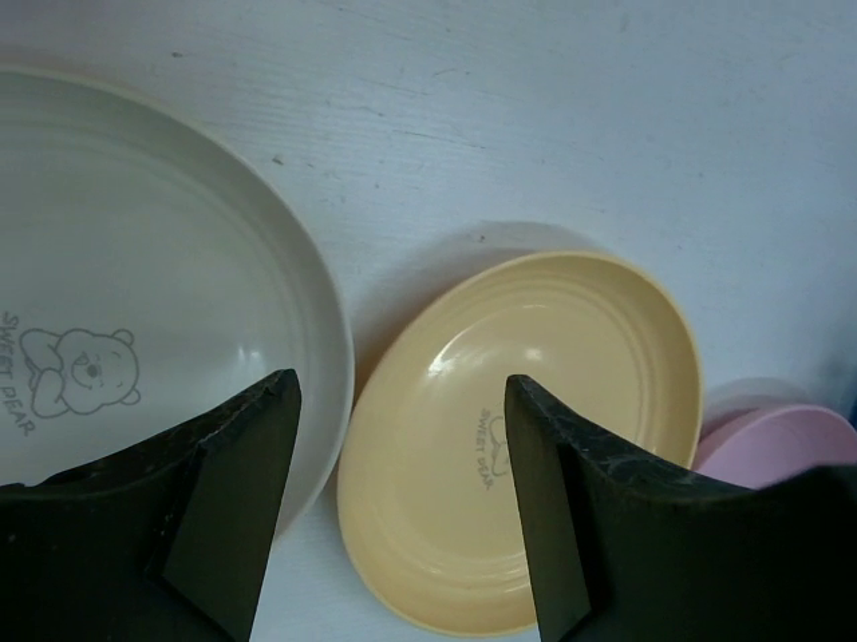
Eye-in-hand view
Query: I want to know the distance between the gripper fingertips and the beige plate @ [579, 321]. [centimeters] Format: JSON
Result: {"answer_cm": 14.6}
